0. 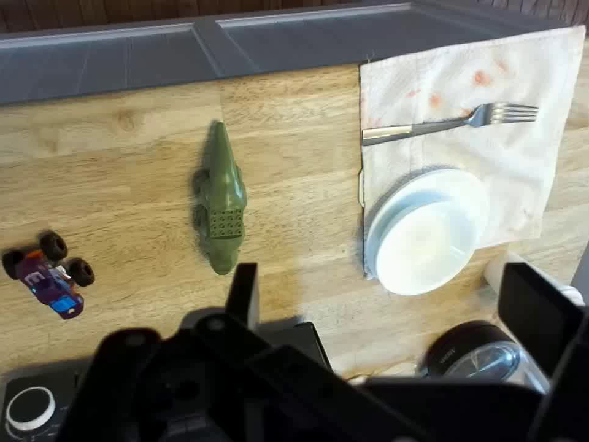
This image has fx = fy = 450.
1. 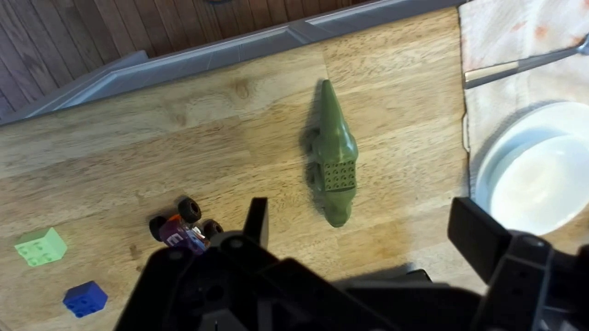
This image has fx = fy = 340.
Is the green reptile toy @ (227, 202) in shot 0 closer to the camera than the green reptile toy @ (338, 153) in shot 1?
No.
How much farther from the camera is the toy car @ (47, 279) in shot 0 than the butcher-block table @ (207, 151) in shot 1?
0.074 m.
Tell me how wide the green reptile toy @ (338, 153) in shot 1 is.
Approx. 0.047 m.
